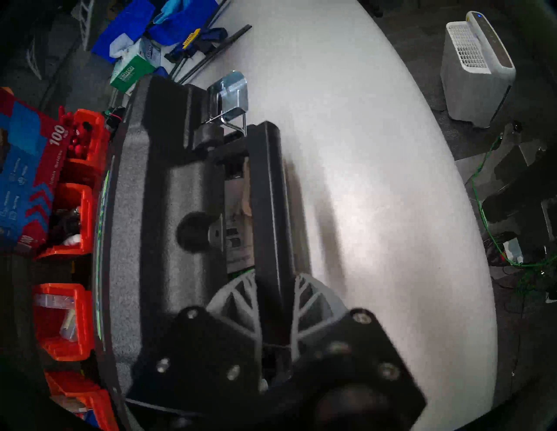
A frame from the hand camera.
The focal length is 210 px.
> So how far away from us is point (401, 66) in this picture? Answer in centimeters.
Approximately 22.4 cm
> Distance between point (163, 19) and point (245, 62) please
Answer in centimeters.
Approximately 29.1 cm
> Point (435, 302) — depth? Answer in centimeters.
Approximately 17.1 cm
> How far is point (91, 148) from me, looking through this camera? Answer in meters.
Approximately 0.293 m
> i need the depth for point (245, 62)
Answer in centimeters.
Approximately 33.6 cm
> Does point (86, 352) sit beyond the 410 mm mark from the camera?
No
